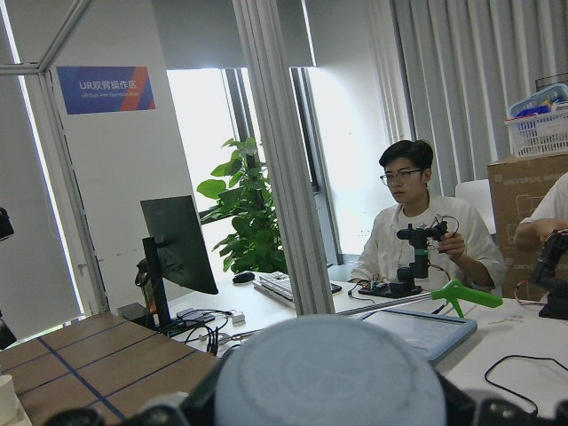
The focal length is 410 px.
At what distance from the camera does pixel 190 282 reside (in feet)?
4.547

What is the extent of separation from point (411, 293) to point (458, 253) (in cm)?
19.0

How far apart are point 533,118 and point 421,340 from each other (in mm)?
1918

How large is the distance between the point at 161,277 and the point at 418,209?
3.329ft

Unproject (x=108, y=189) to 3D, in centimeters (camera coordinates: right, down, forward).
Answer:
(-116.3, -15.5, 271.0)

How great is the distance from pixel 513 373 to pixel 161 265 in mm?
1138

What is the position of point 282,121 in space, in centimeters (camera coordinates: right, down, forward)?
(-0.5, -13.0, 58.5)

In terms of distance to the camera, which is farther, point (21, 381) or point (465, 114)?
point (465, 114)

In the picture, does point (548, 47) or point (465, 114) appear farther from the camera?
point (465, 114)

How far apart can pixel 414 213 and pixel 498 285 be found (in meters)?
0.406

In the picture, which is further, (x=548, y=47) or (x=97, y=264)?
(x=548, y=47)

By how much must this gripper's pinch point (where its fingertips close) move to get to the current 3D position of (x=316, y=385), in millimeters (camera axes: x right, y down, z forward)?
(-4, -12, -52)

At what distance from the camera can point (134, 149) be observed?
2.837m

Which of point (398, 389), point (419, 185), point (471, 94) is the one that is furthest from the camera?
point (471, 94)

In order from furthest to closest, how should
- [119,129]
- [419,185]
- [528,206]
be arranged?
[119,129]
[528,206]
[419,185]

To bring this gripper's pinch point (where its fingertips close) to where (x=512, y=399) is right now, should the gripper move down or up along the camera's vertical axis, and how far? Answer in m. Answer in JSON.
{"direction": "down", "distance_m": 0.272}

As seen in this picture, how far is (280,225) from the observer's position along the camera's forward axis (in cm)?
63.6

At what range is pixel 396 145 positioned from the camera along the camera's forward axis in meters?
1.646

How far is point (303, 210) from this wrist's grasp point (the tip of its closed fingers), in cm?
44.5

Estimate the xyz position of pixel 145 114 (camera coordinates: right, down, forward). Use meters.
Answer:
(-0.984, -0.691, 2.905)

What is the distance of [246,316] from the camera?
142.9cm

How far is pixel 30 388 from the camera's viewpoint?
1008 millimetres

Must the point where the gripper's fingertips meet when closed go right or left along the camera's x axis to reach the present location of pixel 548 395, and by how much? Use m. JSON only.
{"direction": "right", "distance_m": 0.447}

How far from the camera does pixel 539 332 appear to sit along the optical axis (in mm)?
923

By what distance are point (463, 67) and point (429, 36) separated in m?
0.410

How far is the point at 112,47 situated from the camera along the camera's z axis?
2.775m

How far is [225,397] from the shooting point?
0.108m
